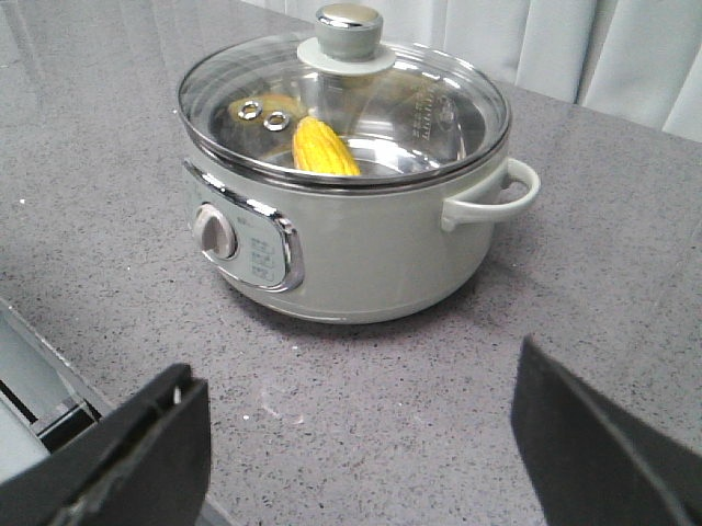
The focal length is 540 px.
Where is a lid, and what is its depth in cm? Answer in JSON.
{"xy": [242, 121], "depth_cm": 43.2}
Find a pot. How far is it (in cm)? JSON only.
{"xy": [374, 246], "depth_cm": 33.9}
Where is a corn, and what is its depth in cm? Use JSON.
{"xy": [320, 152], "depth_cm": 42.9}
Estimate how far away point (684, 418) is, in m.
0.361
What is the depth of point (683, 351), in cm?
40.4
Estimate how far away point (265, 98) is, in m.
0.461
